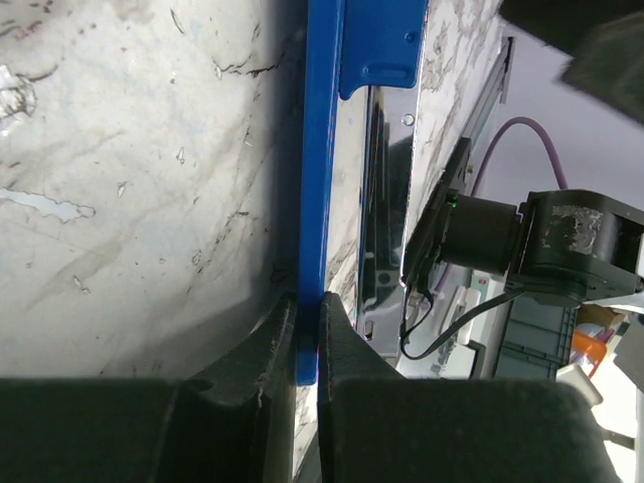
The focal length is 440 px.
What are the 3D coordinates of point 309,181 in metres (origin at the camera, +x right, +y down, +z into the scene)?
(-0.004, -0.017, 0.123)

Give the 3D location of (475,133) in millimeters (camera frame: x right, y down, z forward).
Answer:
(170, -120, 480)

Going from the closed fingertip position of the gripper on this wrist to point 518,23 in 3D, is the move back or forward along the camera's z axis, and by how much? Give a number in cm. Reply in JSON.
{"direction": "forward", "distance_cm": 1.9}

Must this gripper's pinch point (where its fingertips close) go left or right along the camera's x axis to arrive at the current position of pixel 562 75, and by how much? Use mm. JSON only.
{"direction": "right", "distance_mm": 63}

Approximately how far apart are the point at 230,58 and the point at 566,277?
298 millimetres

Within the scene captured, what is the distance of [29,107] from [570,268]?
1.082ft

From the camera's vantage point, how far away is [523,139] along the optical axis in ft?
2.063

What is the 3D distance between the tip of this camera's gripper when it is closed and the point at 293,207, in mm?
33

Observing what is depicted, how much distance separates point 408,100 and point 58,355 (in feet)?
0.352

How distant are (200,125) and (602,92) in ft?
0.316

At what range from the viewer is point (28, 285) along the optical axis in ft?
0.244

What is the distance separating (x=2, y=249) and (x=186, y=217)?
0.041 m

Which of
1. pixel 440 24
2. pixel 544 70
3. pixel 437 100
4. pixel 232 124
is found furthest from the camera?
pixel 544 70

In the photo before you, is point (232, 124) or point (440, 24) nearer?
point (232, 124)

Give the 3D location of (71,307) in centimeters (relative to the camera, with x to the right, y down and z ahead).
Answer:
(-4.8, 1.3, 8.3)

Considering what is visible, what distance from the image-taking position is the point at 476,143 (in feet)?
1.656

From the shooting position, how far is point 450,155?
399mm

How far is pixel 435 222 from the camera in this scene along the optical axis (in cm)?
36.2

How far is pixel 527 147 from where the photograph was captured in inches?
24.94

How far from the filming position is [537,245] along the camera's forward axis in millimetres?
327

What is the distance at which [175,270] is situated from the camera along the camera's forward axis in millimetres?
106

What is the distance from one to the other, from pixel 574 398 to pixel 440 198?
352mm

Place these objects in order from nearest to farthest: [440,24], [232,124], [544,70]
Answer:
[232,124]
[440,24]
[544,70]

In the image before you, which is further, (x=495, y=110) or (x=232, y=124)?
(x=495, y=110)

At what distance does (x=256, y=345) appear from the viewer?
0.313 feet

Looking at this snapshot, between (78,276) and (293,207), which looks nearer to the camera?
(78,276)

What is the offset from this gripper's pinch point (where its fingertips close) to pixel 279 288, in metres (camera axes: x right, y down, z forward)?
(-0.011, -0.004, 0.009)
